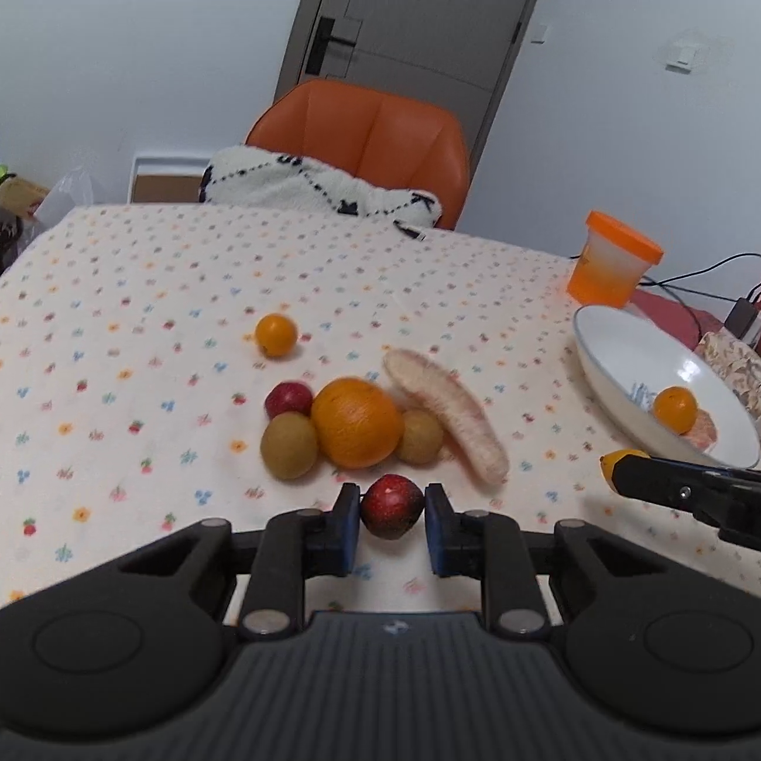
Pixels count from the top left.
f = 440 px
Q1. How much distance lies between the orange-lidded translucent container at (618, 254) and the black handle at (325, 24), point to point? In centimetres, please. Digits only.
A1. 143.9

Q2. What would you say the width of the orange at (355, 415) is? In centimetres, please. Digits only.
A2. 3.8

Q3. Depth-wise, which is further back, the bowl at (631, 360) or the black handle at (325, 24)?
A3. black handle

